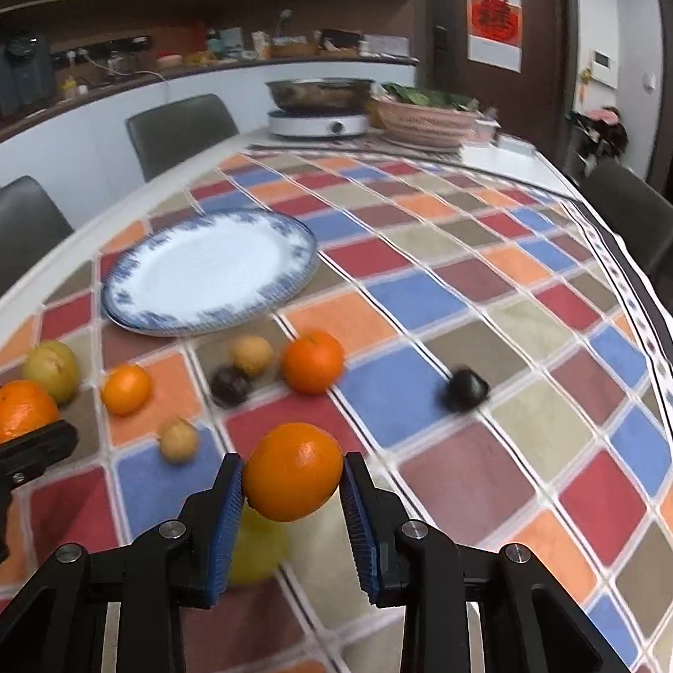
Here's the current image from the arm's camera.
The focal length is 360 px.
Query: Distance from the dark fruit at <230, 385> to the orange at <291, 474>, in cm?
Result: Looks like 11.4 cm.
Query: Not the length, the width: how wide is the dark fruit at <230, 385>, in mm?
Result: Probably around 24 mm.
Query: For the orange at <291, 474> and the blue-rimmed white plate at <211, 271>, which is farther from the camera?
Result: Looks like the blue-rimmed white plate.
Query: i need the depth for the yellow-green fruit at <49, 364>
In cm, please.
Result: The camera is 20.9 cm from the yellow-green fruit at <49, 364>.
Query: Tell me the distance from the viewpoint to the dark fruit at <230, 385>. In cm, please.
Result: It's 20.9 cm away.
